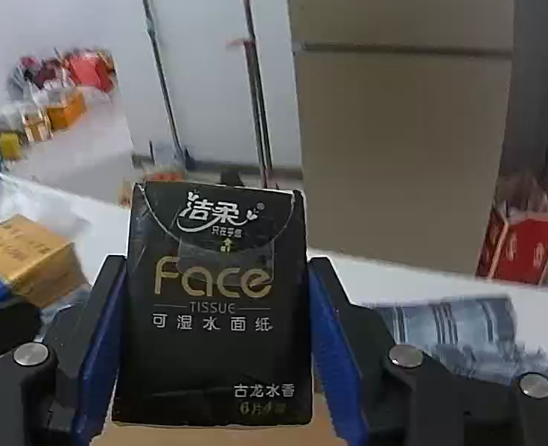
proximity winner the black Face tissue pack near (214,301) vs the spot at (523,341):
black Face tissue pack near (214,301)
